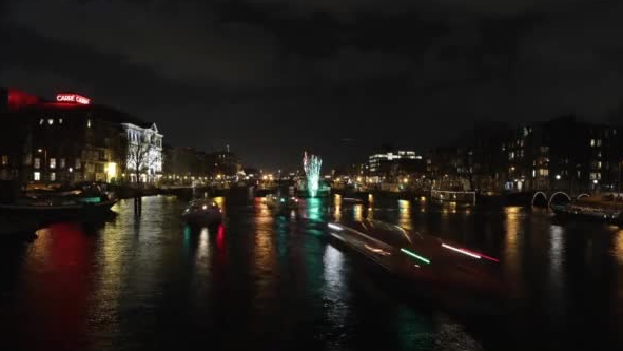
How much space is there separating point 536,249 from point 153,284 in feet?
50.1

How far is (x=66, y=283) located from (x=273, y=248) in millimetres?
8417

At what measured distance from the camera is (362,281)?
43.6ft

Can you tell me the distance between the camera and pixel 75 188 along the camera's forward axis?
5983 cm

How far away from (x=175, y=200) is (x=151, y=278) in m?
50.3

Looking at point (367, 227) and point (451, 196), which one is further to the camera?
point (451, 196)

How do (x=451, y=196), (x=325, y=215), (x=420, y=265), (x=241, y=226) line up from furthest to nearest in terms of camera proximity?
(x=451, y=196) > (x=325, y=215) > (x=241, y=226) > (x=420, y=265)

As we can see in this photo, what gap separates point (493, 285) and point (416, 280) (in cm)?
164

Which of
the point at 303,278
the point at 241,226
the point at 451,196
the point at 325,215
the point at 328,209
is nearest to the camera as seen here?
the point at 303,278

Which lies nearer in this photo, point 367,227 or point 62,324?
point 62,324

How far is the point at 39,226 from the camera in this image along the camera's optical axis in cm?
2902

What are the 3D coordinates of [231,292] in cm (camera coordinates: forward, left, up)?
(1200, 185, -270)

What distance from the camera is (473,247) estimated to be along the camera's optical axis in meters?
21.1

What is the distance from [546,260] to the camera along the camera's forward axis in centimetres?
1768

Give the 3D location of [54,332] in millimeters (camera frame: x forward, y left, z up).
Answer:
(8830, 4358, -2662)

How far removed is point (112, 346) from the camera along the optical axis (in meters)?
8.12

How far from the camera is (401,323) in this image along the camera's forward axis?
9463 millimetres

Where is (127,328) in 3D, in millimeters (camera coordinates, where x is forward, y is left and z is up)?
(9082, 3217, -2667)

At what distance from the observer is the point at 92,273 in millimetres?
14307

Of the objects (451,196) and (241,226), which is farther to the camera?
(451,196)

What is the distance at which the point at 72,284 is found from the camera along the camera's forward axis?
1285 cm

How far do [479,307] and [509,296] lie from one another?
1.59 metres

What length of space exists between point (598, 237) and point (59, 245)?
83.8 ft
